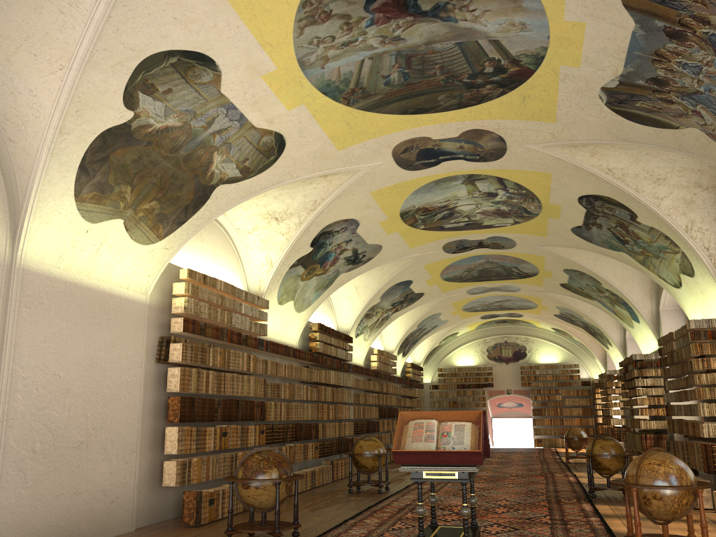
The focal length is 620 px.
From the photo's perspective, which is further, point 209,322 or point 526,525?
point 209,322

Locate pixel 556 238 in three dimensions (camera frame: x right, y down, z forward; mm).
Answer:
(6002, -1292, 18706)

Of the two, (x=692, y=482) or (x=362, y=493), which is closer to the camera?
(x=692, y=482)

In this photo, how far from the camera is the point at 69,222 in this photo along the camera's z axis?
30.9 feet

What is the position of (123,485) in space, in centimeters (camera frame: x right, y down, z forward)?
(-403, 351, 1064)

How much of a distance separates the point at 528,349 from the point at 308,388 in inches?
935

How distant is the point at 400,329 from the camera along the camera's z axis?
30.4 metres

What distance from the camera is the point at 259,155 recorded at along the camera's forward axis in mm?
11636

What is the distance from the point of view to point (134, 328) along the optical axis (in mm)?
11239

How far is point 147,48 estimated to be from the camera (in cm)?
825

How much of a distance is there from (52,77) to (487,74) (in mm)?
6569

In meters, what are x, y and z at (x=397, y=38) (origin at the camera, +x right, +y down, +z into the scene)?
(0.60, -3.67, 9.37)

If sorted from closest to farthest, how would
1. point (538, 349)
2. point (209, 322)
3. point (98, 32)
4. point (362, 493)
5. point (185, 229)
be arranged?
point (98, 32)
point (185, 229)
point (209, 322)
point (362, 493)
point (538, 349)

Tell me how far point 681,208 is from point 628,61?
5.40m

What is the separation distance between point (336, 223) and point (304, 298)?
10.8 ft

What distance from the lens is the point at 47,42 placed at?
772 centimetres

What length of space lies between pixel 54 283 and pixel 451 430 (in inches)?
249

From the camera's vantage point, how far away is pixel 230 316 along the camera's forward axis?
13683mm

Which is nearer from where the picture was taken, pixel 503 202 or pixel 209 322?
pixel 209 322

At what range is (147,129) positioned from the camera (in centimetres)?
947

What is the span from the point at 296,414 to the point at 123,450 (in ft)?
22.5

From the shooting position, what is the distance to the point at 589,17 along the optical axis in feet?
27.2

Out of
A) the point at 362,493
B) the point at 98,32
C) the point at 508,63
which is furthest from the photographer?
the point at 362,493
